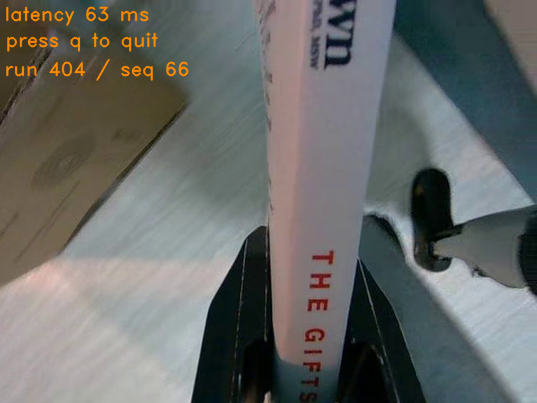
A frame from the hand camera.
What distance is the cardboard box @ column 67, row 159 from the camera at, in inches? The cardboard box @ column 67, row 159 sits about 14.1 in away.
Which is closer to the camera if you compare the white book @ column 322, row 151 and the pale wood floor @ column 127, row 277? The white book is closest.
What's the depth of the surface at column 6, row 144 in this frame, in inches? The camera is 9.7 in from the surface at column 6, row 144.
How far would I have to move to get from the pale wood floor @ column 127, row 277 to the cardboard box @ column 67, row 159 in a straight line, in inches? approx 13.3 in
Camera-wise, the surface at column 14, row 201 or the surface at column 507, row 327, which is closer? The nearer one is the surface at column 14, row 201.
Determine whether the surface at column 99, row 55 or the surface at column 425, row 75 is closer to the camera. The surface at column 99, row 55 is the nearer one.
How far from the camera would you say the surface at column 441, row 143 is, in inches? 23.8 in or so.
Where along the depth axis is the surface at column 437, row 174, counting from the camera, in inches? Roughly 23.4 in from the viewpoint.
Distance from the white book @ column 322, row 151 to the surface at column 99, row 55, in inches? Around 10.6 in.
